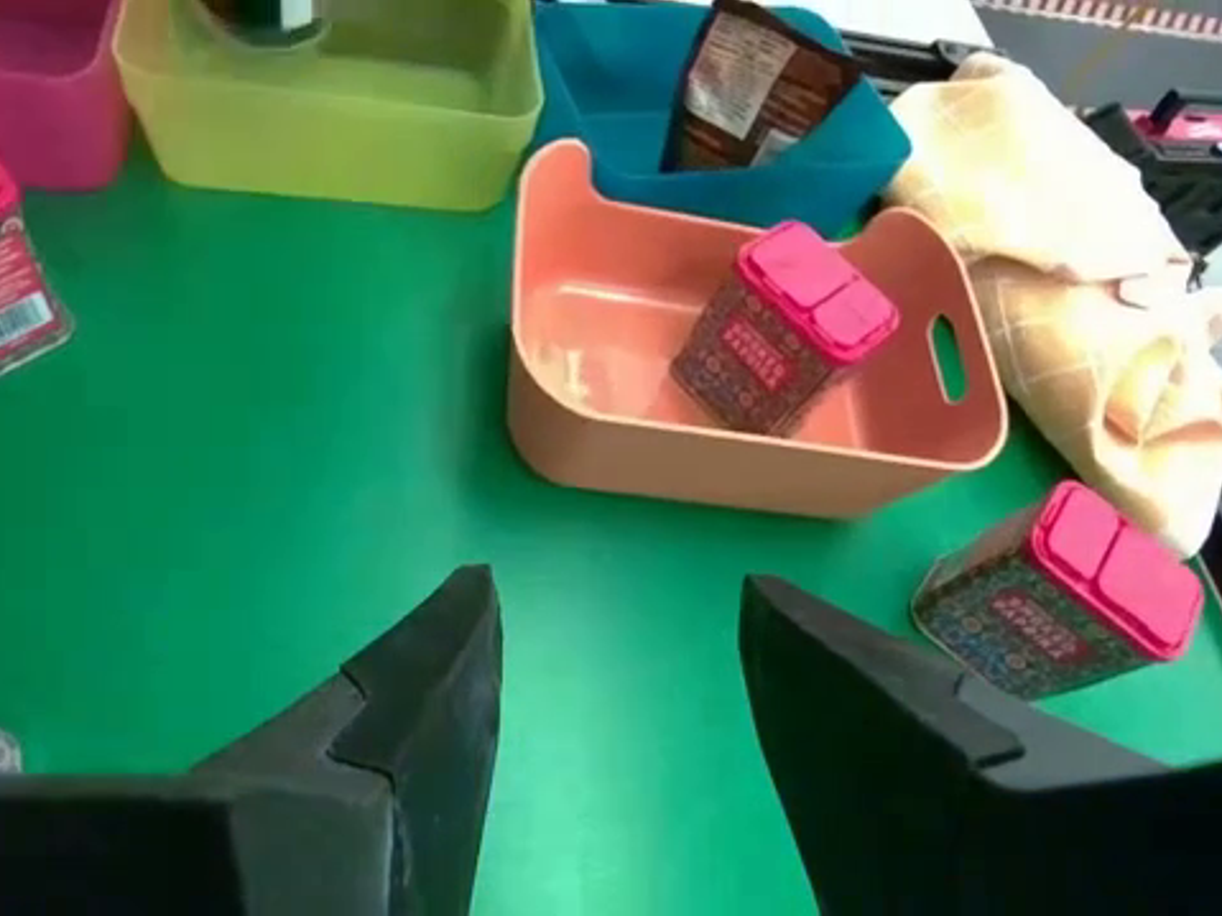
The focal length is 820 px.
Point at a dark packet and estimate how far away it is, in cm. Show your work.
Pixel: (756, 72)
Opposite edges: (682, 75), (811, 129)
Apparent span = √((811 − 682)² + (129 − 75)²) = 140 px
Actual span ≈ 7.3 cm
Depth = focal length × actual span / apparent span = 820 × 7.3 / 140 = 42.8 cm
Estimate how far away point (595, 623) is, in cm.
33.7
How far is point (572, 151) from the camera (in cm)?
35.6
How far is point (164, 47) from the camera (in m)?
0.403
